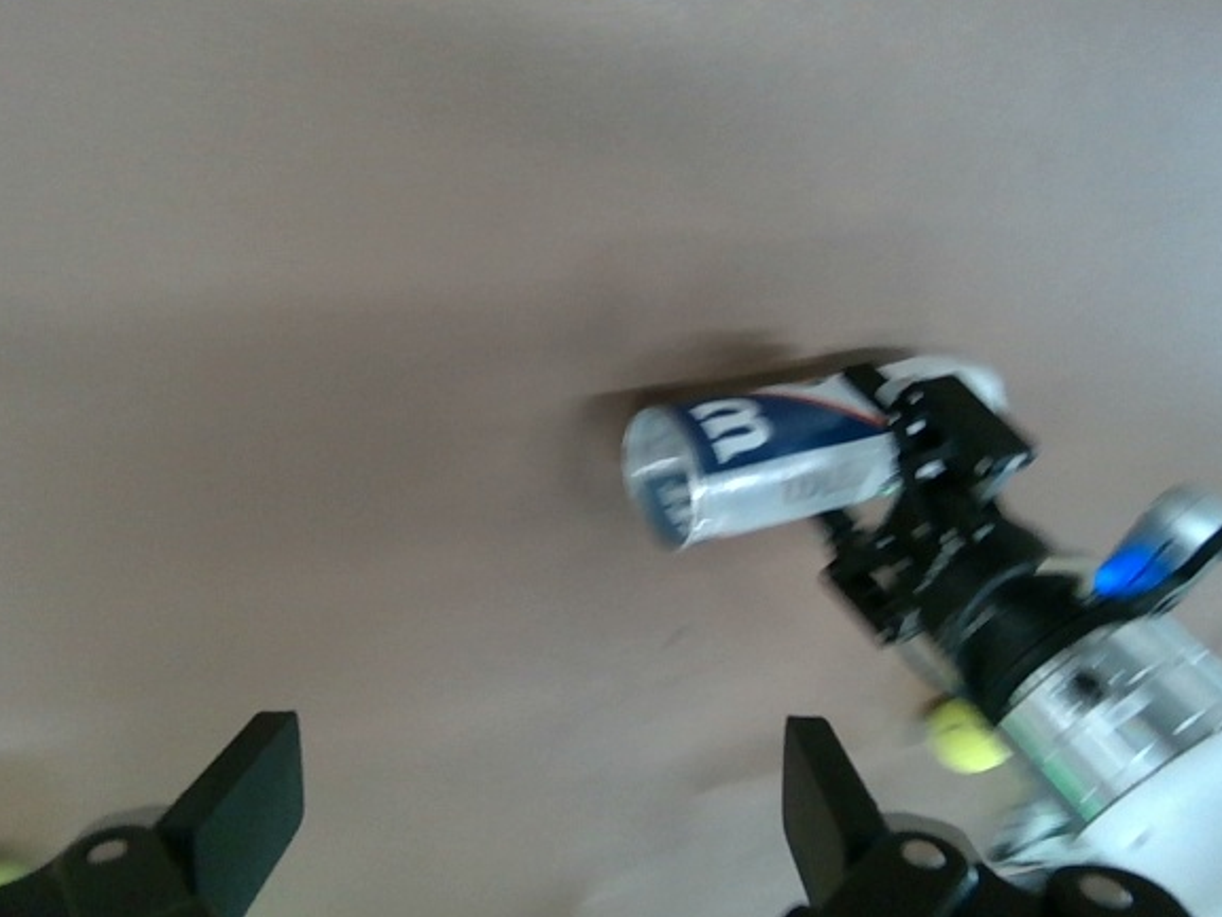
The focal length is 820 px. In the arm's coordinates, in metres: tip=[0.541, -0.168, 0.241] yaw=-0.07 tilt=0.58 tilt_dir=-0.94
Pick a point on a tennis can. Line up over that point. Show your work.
Tennis can: pixel (757, 466)
Spot straight below the gripper: (348, 337)
Error right in the picture ≈ 0.165 m
Error up in the picture ≈ -0.064 m
Picture right, in the arm's axes = (cos(yaw), sin(yaw)) = (cos(-0.07), sin(-0.07)) = (0.998, -0.070)
Picture up, in the arm's axes = (-sin(yaw), cos(yaw)) = (0.070, 0.998)
Move = error right * picture right + error up * picture up = 0.165 * (0.998, -0.070) + (-0.064) * (0.070, 0.998) = (0.160, -0.075) m
Goal = tip + move = (0.541, -0.168) + (0.160, -0.075) = (0.701, -0.243) m
Distance to move = sqrt(0.160^2 + (-0.075)^2) = 0.177 m
Lined up to begin with (within 0.02 m)? 0.177 >= 0.02, so no
